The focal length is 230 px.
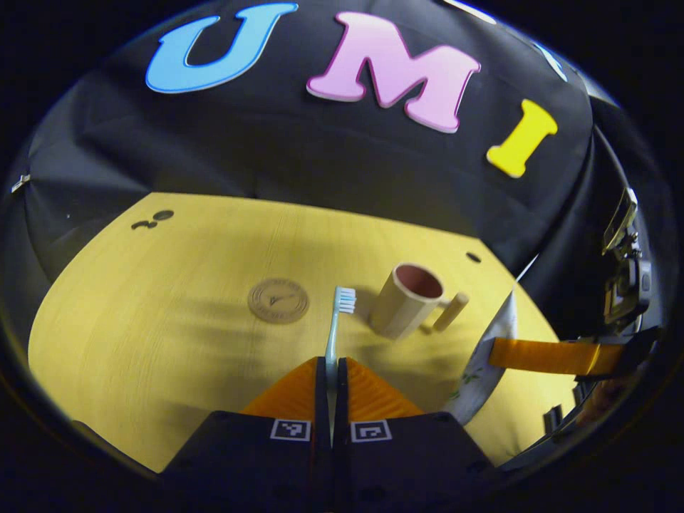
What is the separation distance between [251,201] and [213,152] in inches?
7.80

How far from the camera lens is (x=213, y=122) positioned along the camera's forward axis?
364 millimetres

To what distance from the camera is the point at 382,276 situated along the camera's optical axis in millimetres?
452

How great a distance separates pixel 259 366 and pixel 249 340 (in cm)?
4.5

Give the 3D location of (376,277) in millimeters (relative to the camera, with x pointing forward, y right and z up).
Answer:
(444, 68, -47)

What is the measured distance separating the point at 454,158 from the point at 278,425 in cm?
64.2

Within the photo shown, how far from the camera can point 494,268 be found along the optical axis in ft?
2.105

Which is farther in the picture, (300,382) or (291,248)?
(291,248)

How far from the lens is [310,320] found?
319mm

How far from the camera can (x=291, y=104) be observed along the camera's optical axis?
362mm

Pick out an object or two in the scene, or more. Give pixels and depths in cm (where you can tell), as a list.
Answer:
- pale blue toothbrush (335,328)
- round cork coaster (278,300): 33.3 cm
- yellow desktop (164,335): 21.6 cm
- tube (484,363)
- beige cup (406,301): 25.5 cm

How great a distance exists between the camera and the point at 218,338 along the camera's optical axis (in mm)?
247

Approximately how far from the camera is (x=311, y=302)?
349 mm

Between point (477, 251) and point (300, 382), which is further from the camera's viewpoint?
point (477, 251)

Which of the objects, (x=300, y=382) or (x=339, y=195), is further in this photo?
(x=339, y=195)

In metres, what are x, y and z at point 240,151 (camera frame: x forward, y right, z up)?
(0.454, -0.240, 0.288)

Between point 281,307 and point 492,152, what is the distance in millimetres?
668

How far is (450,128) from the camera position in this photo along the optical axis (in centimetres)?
41.7
